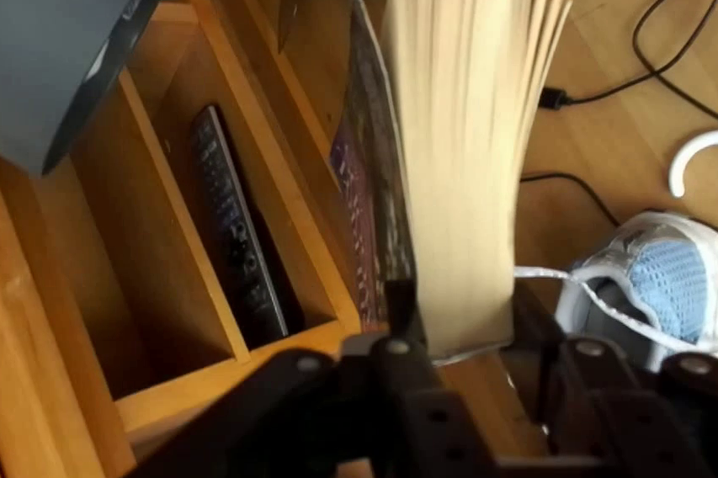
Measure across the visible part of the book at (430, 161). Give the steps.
Actual size ≈ 5.0 cm
Edges: (342, 146), (518, 176)
Size in the image = sqrt((518 - 342)^2 + (176 - 146)^2) = 179 px
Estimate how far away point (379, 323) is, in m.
0.158
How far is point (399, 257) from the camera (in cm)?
15.8
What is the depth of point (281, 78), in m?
0.675
